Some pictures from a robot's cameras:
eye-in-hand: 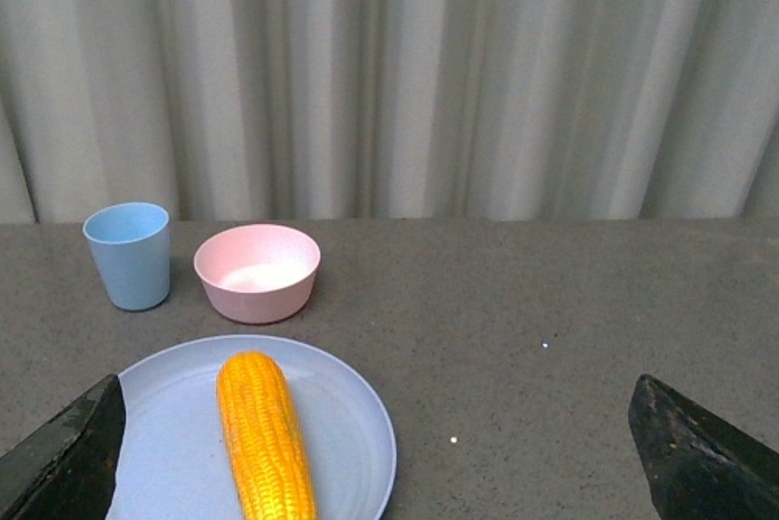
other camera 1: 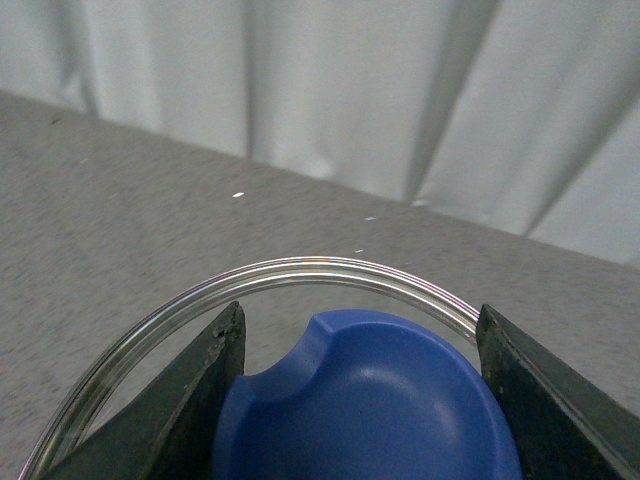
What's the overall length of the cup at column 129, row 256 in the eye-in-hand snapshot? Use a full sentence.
The estimated length of the cup at column 129, row 256 in the eye-in-hand snapshot is 10.6 centimetres.

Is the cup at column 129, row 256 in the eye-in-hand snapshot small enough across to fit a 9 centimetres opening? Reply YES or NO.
YES

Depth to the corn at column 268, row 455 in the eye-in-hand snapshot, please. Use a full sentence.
The corn at column 268, row 455 in the eye-in-hand snapshot appears at a camera distance of 37.6 centimetres.

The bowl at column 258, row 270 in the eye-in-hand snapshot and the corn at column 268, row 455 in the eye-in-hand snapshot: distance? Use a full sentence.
The estimated distance from the corn at column 268, row 455 in the eye-in-hand snapshot to the bowl at column 258, row 270 in the eye-in-hand snapshot is 28.2 centimetres.

